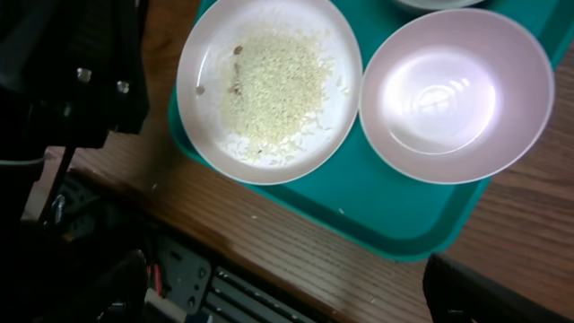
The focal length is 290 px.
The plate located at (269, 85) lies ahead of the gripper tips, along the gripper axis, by 204 millimeters.
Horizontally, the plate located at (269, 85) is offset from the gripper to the left.
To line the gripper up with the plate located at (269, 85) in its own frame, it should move 15 millimeters left and 22 millimeters up.
